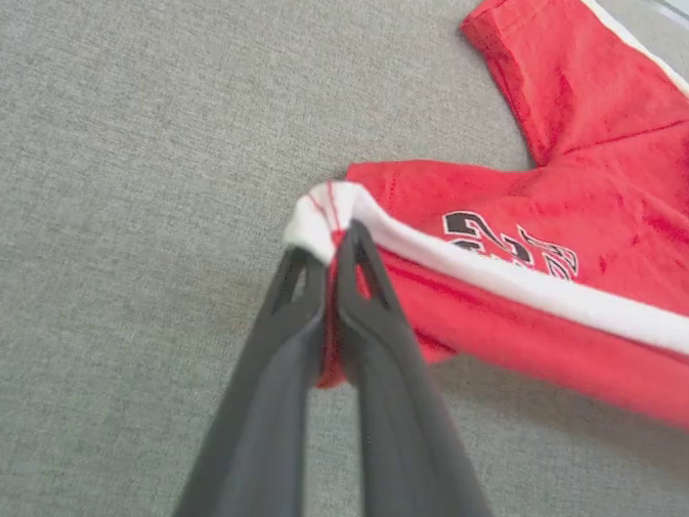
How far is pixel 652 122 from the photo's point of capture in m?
0.303

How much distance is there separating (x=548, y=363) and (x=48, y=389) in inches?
5.84

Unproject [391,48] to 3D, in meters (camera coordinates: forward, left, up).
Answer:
(0.238, -0.023, 0.104)

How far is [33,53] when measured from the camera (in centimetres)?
16.4

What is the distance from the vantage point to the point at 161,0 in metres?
0.191

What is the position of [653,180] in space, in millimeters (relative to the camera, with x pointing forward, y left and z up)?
(287, -174, 45)

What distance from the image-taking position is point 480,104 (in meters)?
0.253

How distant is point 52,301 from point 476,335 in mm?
129

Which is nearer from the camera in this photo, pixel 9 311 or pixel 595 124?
pixel 9 311

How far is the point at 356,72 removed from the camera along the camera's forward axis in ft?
0.733

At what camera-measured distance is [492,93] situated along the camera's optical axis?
260mm

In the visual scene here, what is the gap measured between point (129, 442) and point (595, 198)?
0.226 metres

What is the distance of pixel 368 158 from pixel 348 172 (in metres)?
0.019

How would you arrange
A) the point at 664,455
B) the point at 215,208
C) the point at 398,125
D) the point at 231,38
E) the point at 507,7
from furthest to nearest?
the point at 507,7 > the point at 664,455 > the point at 398,125 > the point at 231,38 > the point at 215,208

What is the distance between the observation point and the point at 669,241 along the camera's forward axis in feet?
0.918

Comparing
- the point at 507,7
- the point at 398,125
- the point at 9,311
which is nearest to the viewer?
the point at 9,311

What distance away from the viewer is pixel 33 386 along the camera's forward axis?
146 mm

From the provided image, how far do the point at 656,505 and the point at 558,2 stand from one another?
28.7cm

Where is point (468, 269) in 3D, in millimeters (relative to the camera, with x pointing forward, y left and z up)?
(144, -35, -3)

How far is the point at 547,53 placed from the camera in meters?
0.288

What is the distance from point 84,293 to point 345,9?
0.576 ft

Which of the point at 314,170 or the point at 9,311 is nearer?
the point at 9,311

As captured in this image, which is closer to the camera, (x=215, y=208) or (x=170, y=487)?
(x=170, y=487)
